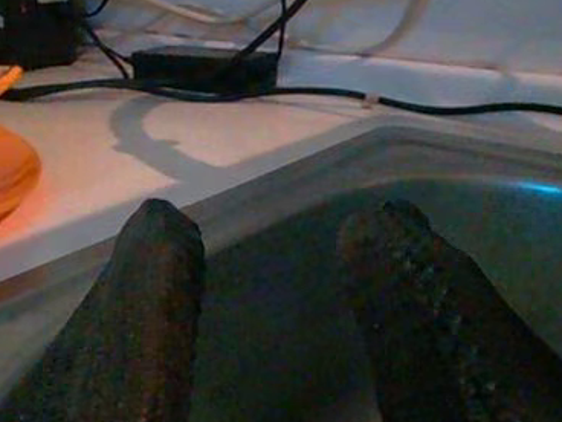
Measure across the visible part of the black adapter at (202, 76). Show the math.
Actual size ≈ 3.9 cm
Edges: (201, 93), (205, 48)
Size in pixels = sqrt((205 - 201)^2 + (93 - 48)^2) = 45 px
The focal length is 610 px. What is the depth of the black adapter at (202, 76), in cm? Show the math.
Depth = focal length * actual size / size in pixels = 610 * 3.9 / 45 = 52.9 cm
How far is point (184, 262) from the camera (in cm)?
8.6
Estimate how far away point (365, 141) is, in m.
0.393
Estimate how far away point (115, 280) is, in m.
0.077
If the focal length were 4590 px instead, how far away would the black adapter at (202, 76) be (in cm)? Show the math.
Depth = focal length * actual size / size in pixels = 4590 * 3.9 / 45 = 397.8 cm
